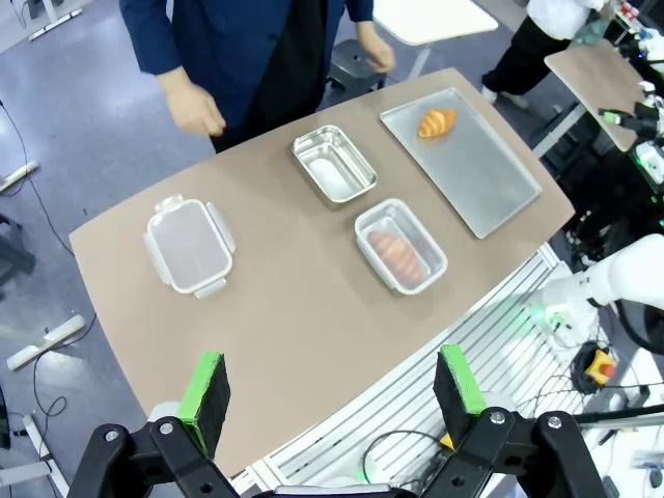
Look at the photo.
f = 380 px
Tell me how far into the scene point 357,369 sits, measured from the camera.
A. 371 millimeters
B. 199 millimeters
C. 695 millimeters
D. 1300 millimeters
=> C. 695 millimeters
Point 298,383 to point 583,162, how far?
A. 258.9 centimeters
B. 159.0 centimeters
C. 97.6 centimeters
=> A. 258.9 centimeters
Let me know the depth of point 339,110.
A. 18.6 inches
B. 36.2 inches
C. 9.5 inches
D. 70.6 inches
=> B. 36.2 inches
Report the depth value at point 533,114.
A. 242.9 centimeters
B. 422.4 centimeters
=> A. 242.9 centimeters
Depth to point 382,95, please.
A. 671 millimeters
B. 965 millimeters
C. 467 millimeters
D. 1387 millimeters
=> B. 965 millimeters
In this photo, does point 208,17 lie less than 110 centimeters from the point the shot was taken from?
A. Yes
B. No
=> A. Yes
